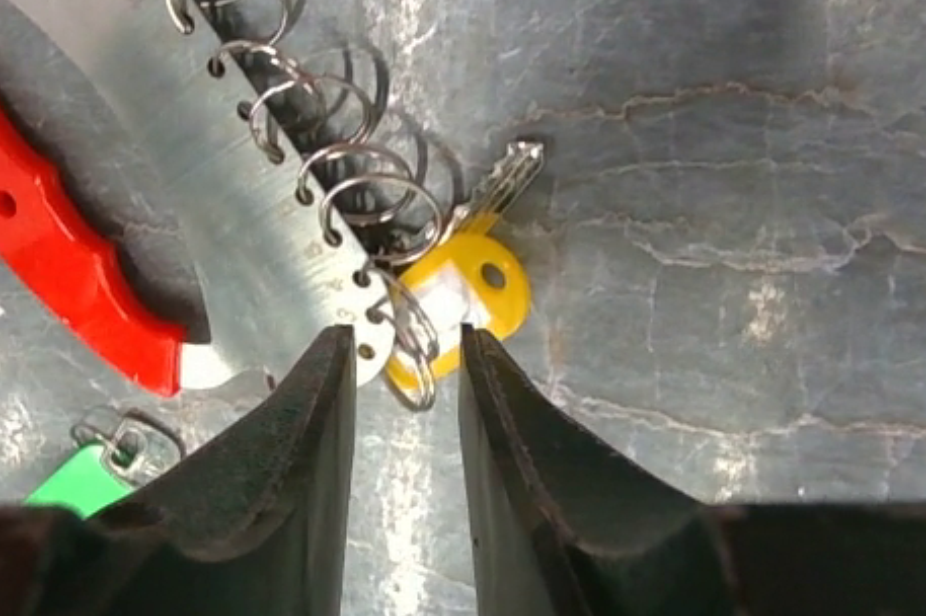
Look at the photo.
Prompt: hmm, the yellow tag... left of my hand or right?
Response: right

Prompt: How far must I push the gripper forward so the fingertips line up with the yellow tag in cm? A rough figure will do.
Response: about 2 centimetres

